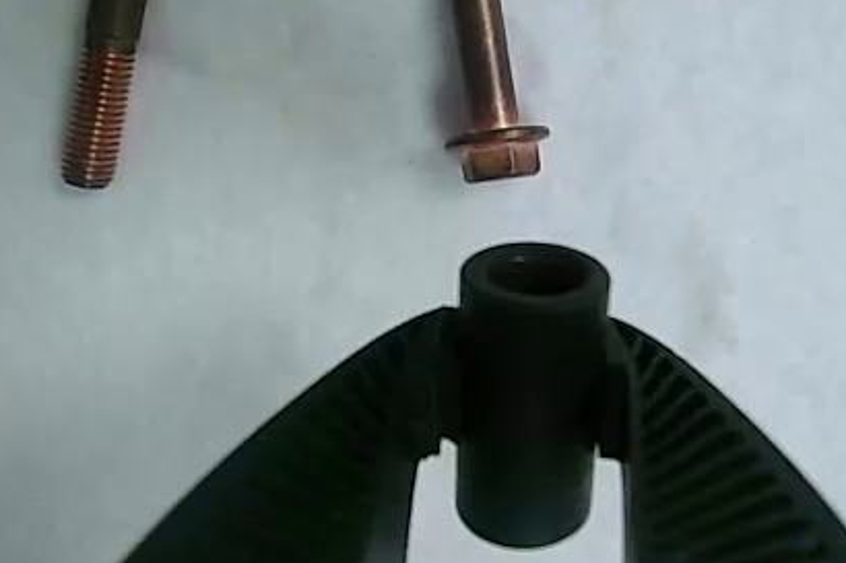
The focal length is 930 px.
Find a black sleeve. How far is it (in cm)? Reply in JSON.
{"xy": [531, 419], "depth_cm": 12.8}
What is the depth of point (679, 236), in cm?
19.6
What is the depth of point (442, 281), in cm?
19.3
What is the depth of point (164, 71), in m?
0.186
